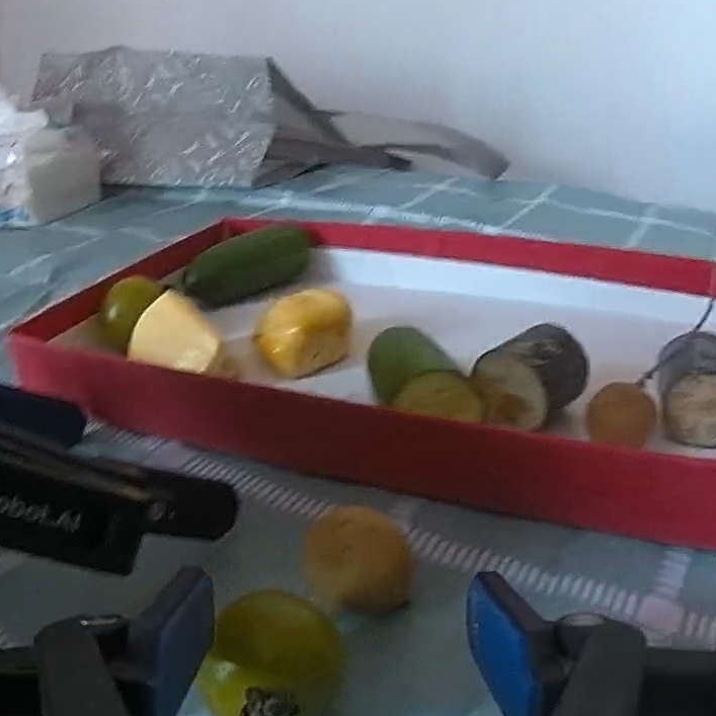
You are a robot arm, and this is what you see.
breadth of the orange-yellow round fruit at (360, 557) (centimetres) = 3.1
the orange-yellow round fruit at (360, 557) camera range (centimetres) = 19.5
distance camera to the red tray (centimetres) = 23.7
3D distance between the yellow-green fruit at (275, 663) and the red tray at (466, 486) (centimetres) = 11.6
